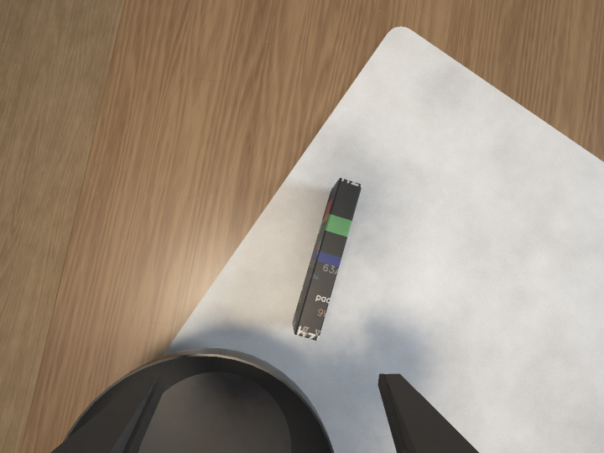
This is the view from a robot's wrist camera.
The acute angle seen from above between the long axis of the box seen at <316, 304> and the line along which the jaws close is 73 deg.
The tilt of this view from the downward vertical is 6 deg.
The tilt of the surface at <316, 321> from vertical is 90 deg.
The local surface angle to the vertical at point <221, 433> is 90 deg.
